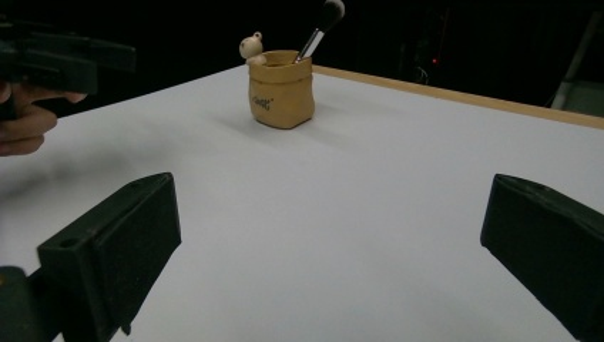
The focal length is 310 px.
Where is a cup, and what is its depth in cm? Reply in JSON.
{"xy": [279, 93], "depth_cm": 35.4}
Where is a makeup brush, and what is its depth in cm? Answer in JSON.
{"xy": [324, 24], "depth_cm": 34.2}
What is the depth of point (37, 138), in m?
0.279
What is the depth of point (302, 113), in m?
0.377
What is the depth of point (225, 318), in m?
0.177
